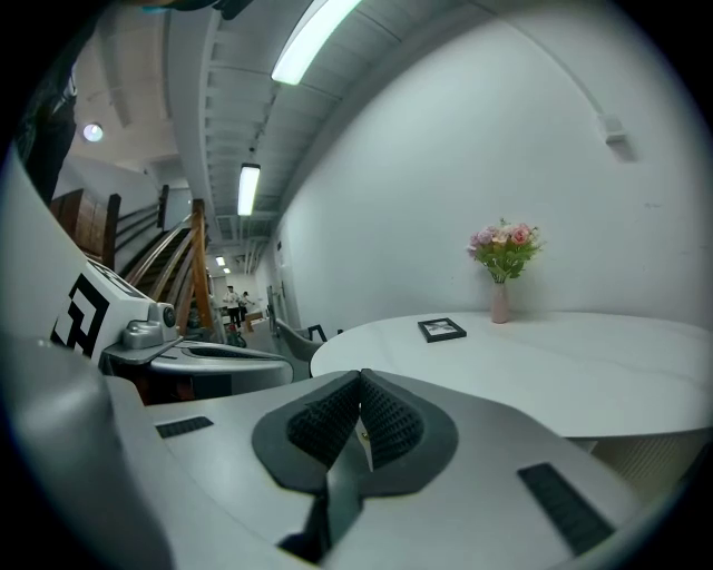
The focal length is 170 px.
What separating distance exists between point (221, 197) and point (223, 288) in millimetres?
2760

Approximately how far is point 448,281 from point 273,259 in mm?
3762

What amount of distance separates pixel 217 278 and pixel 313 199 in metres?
4.139

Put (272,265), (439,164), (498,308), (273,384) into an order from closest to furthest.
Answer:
(273,384) < (498,308) < (439,164) < (272,265)

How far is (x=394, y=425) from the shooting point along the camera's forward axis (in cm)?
6.9

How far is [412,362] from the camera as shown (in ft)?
1.204

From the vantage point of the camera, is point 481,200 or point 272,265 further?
point 272,265

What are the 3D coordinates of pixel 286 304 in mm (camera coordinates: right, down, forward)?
(-1439, 372, 3206)

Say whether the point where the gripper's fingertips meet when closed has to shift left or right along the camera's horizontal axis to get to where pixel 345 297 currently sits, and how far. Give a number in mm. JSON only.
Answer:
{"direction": "left", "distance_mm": 103}

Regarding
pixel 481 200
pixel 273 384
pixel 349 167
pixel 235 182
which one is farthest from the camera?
pixel 235 182

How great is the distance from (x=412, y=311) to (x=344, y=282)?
666mm

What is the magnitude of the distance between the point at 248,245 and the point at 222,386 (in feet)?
16.052

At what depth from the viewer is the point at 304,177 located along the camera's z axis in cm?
180.5

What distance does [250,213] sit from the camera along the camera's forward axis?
2.348m

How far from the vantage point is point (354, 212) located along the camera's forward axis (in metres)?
1.164

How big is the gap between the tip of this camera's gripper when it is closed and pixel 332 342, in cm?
50.6

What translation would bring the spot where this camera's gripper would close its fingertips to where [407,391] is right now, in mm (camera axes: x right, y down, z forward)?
(32, 2, -29)

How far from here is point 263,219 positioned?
9.832ft

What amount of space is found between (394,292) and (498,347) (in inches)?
26.51

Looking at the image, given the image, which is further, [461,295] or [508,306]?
[461,295]

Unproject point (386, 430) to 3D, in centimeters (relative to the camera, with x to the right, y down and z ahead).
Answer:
(1.5, 7.8, 7.4)

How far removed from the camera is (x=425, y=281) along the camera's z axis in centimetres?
81.0

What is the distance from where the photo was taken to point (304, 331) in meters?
1.374

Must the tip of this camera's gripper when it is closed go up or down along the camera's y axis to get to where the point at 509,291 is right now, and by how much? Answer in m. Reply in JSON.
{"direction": "up", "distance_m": 0.035}

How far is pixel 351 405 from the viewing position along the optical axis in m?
0.092

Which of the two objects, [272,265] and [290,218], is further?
[272,265]

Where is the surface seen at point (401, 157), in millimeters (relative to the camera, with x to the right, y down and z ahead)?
(234, -707, 781)
